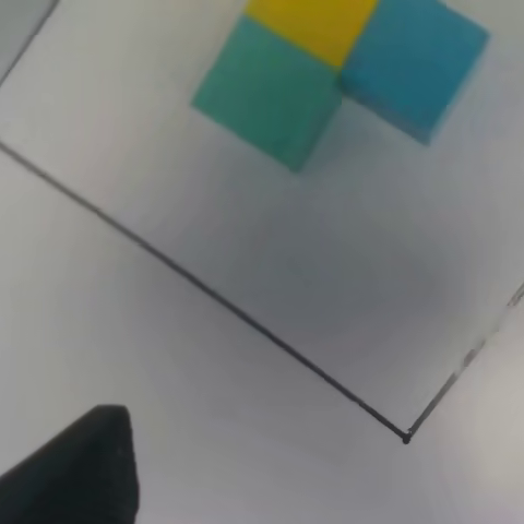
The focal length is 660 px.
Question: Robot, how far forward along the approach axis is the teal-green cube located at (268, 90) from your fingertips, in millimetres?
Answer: The teal-green cube located at (268, 90): 139 millimetres.

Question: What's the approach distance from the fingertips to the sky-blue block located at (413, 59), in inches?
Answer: About 5.6 inches.

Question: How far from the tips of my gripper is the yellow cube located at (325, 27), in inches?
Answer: Around 6.3 inches to the yellow cube located at (325, 27).

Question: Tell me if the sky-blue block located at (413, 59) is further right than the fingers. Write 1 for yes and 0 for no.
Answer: 1

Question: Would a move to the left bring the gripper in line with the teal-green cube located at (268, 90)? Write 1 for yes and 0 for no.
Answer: 1

